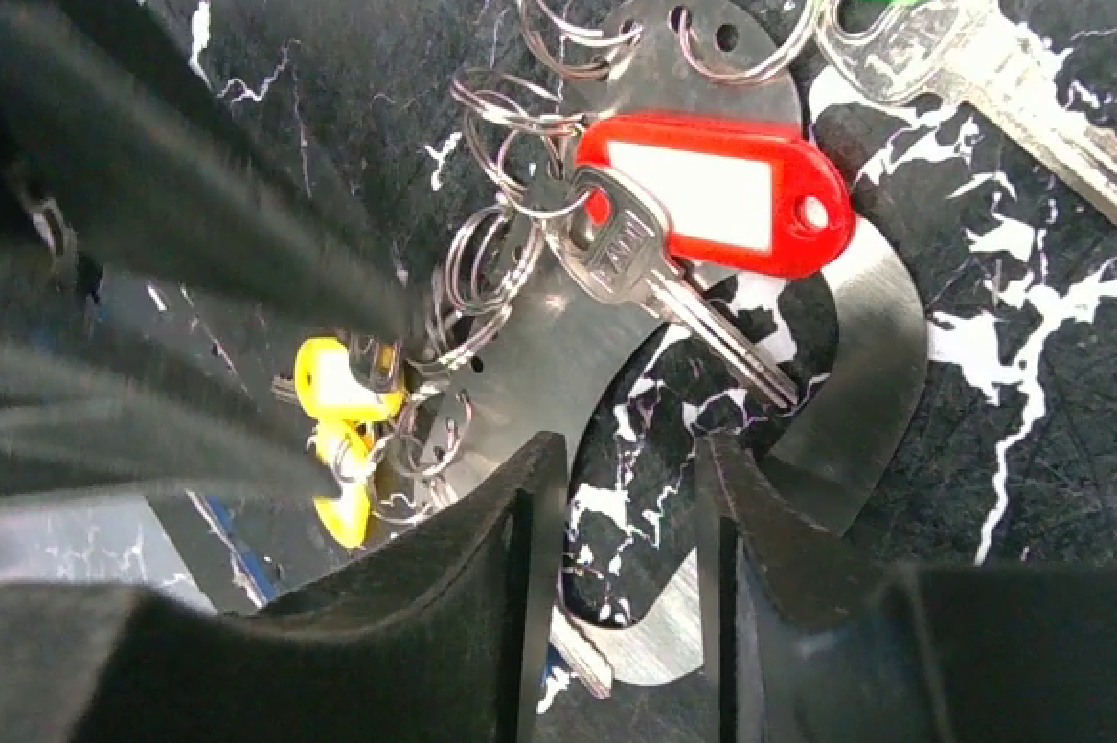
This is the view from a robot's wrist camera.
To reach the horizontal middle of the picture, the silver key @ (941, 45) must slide left.
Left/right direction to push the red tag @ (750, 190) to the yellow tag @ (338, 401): left.
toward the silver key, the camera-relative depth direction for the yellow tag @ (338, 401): closer
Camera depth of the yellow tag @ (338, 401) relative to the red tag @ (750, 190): farther.
